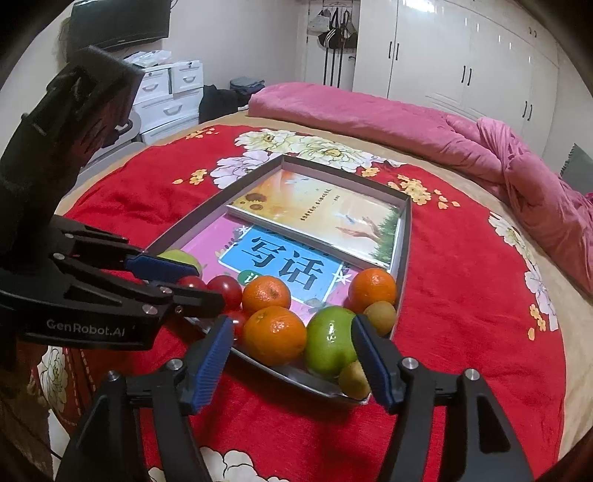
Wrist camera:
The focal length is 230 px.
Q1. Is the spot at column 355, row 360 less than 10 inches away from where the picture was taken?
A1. yes

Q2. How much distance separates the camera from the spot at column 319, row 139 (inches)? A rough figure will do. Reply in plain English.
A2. Looks like 19 inches.

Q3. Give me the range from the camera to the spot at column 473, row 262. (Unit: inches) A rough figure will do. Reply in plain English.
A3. It's about 9 inches away.

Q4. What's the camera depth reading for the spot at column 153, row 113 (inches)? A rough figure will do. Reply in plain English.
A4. That's 38 inches.

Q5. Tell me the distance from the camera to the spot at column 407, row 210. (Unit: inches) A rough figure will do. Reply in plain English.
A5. Approximately 11 inches.

